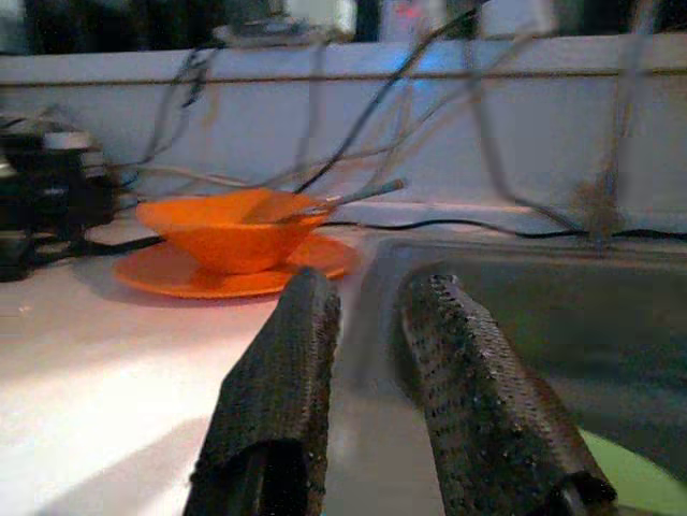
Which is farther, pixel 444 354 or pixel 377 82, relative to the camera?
pixel 377 82

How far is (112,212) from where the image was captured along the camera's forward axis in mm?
632

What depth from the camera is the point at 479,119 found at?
52.6cm

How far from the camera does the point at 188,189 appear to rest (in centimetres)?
63.5

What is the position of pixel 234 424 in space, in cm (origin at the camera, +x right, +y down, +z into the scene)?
(-1.5, 2.4, 6.1)

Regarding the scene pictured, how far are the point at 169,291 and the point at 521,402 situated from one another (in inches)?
13.30

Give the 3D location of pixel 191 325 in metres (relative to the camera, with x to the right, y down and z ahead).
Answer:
(-0.110, 0.053, 0.320)

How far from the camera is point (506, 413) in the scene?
6.0 centimetres

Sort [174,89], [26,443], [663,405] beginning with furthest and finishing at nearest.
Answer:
[174,89] → [663,405] → [26,443]

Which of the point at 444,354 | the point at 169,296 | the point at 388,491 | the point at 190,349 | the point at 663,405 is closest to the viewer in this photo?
the point at 444,354

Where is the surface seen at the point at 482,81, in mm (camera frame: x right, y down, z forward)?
(170, -205, 508)

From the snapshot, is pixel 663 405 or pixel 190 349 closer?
pixel 190 349

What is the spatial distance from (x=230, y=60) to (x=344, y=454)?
20.70 inches

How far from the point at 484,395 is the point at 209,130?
610mm

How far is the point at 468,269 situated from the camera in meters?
0.491

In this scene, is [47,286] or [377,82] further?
[377,82]

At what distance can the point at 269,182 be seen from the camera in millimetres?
604

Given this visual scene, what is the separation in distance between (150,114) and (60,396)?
0.486 metres

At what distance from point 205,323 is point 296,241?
0.124 meters

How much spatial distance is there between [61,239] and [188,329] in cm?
30.8

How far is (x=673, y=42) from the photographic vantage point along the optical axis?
1.491 feet

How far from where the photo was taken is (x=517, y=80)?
19.85 inches

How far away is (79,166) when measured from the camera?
583 mm
